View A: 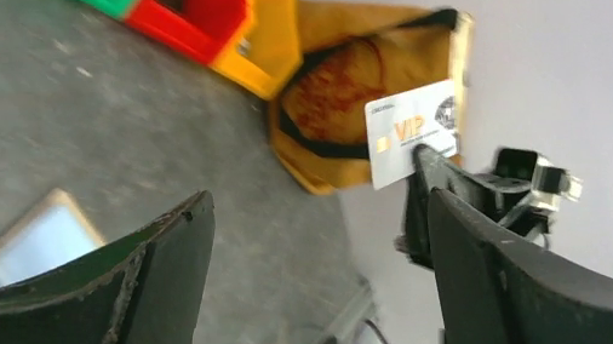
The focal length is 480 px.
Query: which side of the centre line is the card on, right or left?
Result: Right
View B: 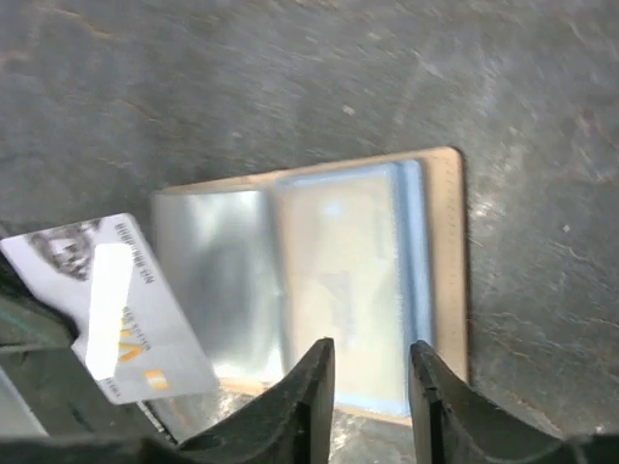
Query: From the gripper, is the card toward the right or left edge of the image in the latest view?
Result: Left
